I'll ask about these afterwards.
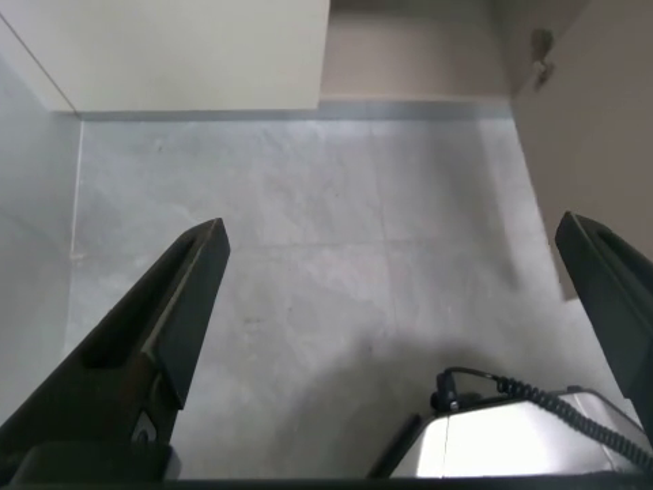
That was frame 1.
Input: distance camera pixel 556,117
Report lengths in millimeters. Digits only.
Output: 700
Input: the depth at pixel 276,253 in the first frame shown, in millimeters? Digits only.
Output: 805
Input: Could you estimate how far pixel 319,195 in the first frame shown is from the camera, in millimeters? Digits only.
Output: 851
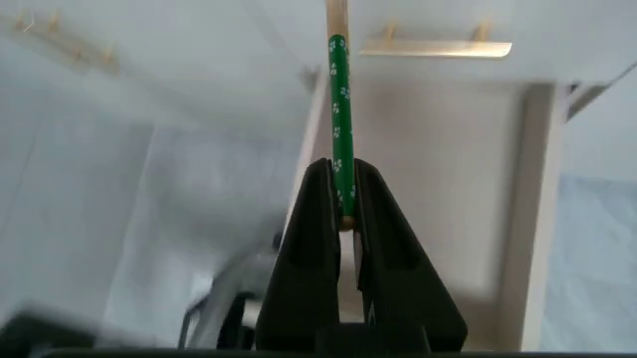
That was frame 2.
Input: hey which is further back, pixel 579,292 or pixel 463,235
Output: pixel 579,292
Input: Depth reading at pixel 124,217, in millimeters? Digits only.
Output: 1211
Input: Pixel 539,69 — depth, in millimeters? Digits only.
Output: 391
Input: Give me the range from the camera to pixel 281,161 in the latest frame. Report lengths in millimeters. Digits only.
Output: 1069
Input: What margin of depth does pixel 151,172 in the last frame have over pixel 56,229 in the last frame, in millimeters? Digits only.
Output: 202
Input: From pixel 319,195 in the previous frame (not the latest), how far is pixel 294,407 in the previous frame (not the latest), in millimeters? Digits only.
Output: 382
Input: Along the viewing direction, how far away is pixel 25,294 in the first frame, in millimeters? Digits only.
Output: 641
